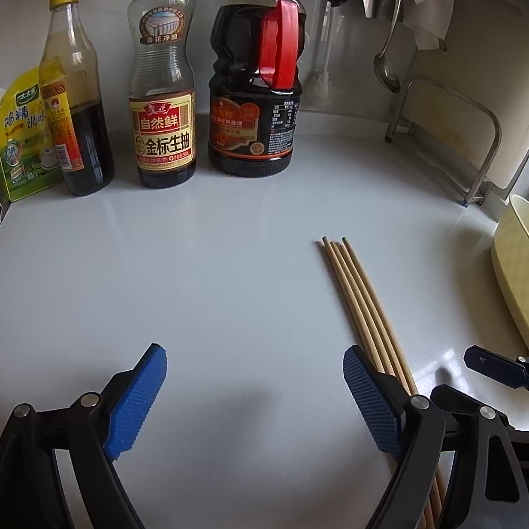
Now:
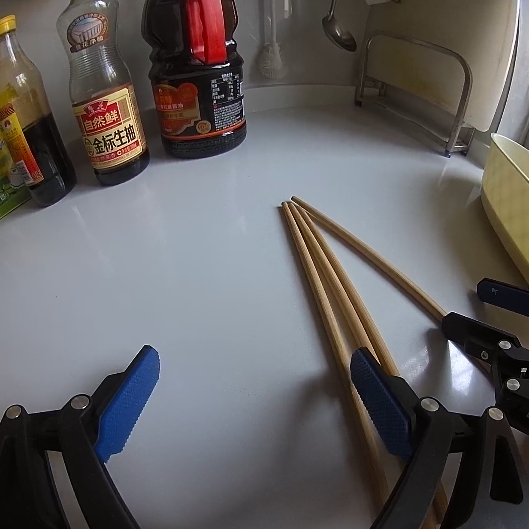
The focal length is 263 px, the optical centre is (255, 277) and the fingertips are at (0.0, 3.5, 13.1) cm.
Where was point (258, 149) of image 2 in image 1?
[302, 178]
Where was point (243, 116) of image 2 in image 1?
[292, 143]
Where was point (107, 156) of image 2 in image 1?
[158, 159]
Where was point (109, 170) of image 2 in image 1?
[156, 173]
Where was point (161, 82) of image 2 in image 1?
[223, 95]
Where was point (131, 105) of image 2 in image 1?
[191, 112]
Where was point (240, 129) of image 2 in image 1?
[288, 155]
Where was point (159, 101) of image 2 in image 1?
[217, 113]
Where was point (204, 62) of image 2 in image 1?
[271, 86]
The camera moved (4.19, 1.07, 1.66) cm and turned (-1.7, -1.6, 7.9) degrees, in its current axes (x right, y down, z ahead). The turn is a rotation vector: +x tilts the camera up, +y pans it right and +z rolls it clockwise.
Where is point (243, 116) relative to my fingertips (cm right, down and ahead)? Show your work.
Match in image 1: (292, 143)
Lens distortion: too large to triangulate
Estimated depth ≈ 25.6 cm
Right of the camera ≈ -1.3 cm
Down from the camera ≈ -18.0 cm
From the fingertips = (right, down, depth) − fingertips = (-1.3, -18.0, 25.6) − (0.0, 3.5, 13.1) = (-1.3, -21.5, 12.5) cm
Between the fingers? no
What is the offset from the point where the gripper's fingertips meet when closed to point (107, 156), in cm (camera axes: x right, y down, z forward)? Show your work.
Match in image 1: (158, 159)
Lens distortion: too large to triangulate
Estimated depth ≈ 21.0 cm
Right of the camera ≈ -14.6 cm
Down from the camera ≈ -11.9 cm
From the fingertips = (right, down, depth) − fingertips = (-14.6, -11.9, 21.0) − (0.0, 3.5, 13.1) = (-14.6, -15.4, 7.9) cm
Between the fingers? no
